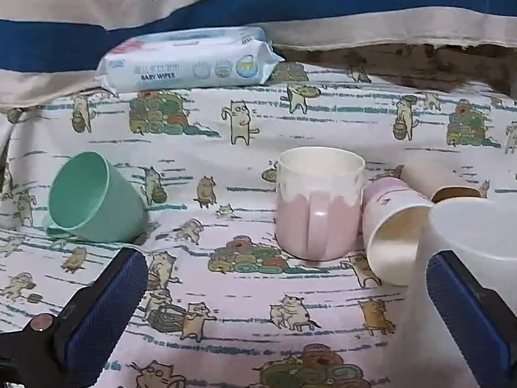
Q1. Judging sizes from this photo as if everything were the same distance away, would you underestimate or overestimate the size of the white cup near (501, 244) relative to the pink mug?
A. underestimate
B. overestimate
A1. B

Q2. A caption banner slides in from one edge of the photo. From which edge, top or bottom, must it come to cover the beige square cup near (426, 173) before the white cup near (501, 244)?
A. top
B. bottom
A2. A

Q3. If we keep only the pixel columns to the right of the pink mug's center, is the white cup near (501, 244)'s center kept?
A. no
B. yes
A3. B

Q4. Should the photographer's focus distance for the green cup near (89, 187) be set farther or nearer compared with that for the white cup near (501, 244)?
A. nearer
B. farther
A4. B

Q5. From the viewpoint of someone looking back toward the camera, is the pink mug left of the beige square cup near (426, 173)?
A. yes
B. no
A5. B

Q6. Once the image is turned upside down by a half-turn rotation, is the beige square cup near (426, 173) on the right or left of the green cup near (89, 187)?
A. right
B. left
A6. B

